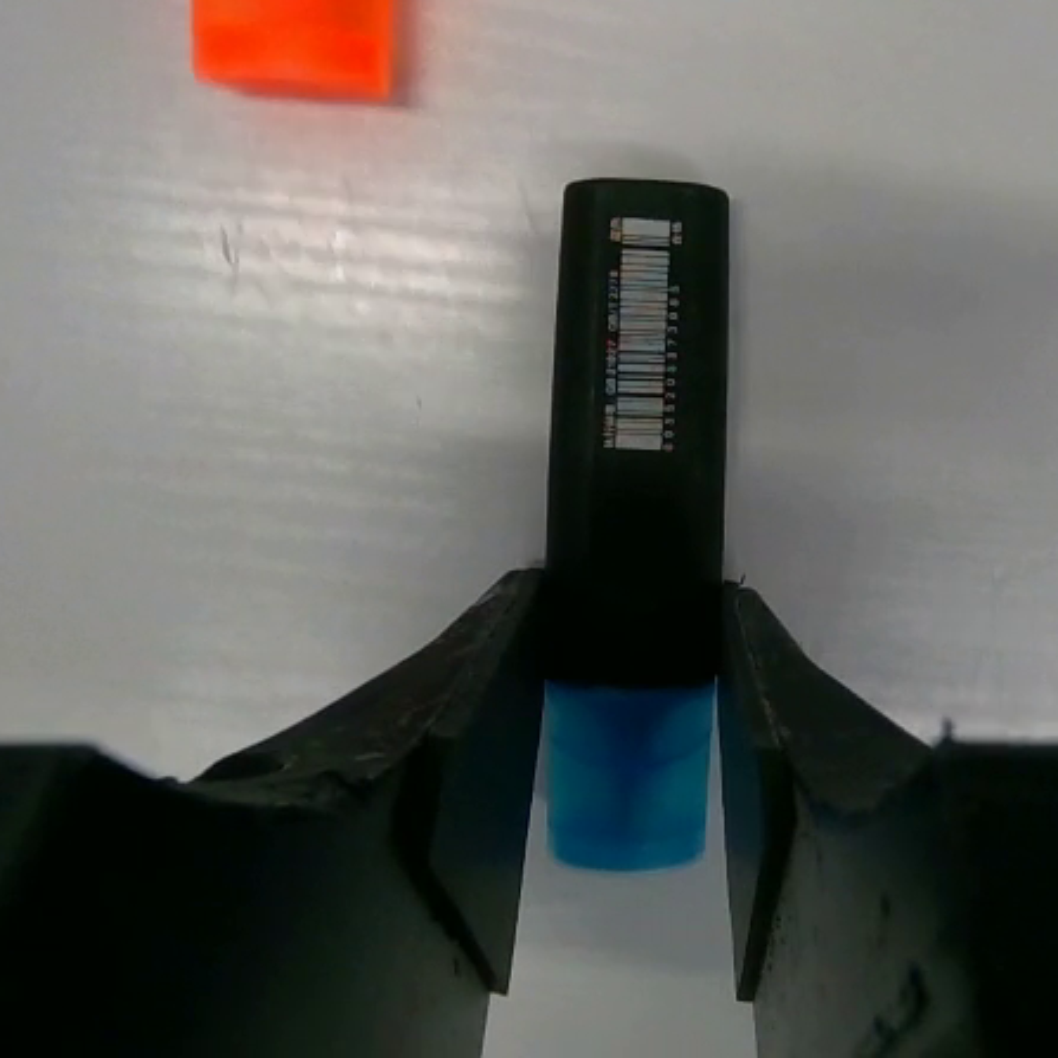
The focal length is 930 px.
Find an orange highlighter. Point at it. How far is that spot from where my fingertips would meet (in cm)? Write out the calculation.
Where the fingertips would meet: at (629, 602), depth ≈ 14.9 cm
Orange highlighter: at (297, 5), depth ≈ 12.0 cm
Ahead = object depth − fingertip depth = 12.0 − 14.9 = -2.9 cm
Right of the fingertips ≈ -4.2 cm
Down from the fingertips ≈ -8.1 cm
Distance = √(ahead² + right² + down²) = √((-2.9)² + (-4.2)² + (-8.1)²) = 9.6 cm
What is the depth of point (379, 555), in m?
0.15
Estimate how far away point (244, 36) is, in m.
0.12
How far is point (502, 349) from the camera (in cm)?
14.4
